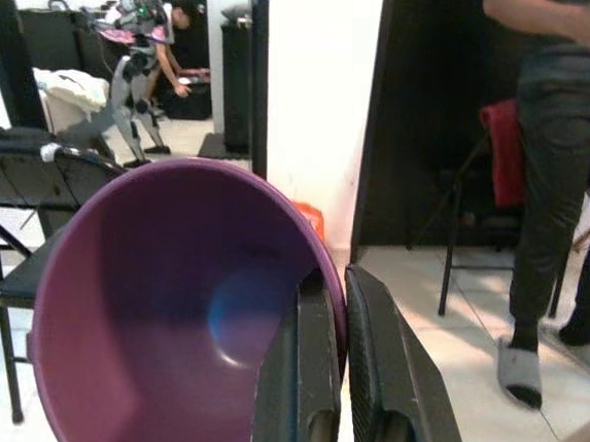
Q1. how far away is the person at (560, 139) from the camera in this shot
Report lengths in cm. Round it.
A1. The camera is 98 cm from the person at (560, 139).

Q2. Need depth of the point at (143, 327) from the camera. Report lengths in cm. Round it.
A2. I'd estimate 13 cm.

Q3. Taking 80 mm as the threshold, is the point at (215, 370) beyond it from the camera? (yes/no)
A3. Yes

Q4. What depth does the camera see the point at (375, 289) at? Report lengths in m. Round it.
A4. The point at (375, 289) sits about 0.09 m away.

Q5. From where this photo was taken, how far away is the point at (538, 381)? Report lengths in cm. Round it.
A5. Estimated at 107 cm.

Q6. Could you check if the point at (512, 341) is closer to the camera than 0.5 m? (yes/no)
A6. No

